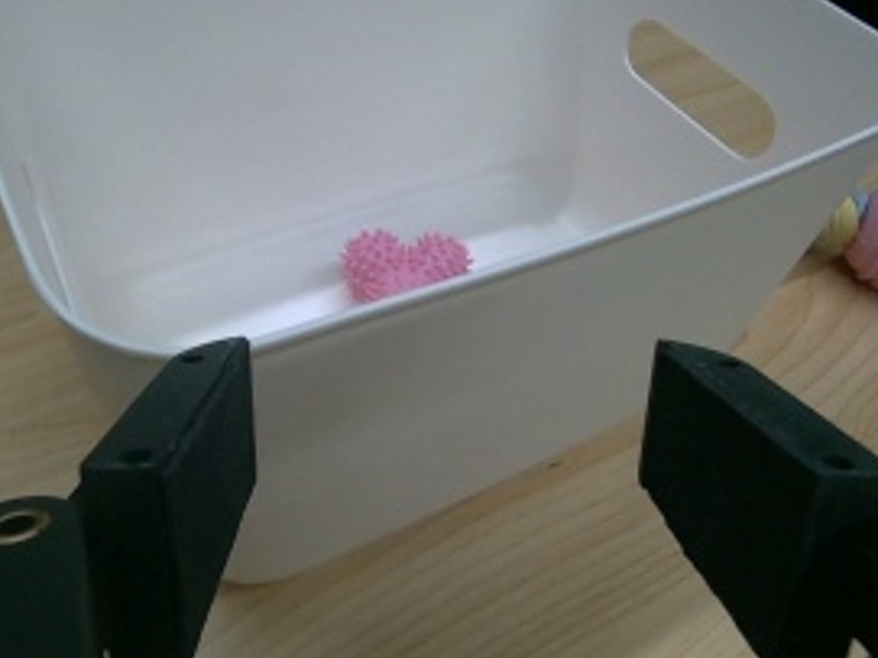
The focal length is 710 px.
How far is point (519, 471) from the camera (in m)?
0.271
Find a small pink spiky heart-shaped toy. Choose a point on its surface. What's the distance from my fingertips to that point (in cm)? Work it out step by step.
Where the fingertips would meet: pixel (442, 397), depth ≈ 11.4 cm
Small pink spiky heart-shaped toy: pixel (403, 264), depth ≈ 30.6 cm
Forward = object depth − fingertip depth = 30.6 − 11.4 = 19.2 cm
Right of the fingertips ≈ -0.1 cm
Down from the fingertips ≈ -4.5 cm
Straight-line distance = √(forward² + right² + down²) = √(19.2² + (-0.1)² + (-4.5)²) = 19.7 cm
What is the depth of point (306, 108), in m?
0.307
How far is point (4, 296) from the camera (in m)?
0.321
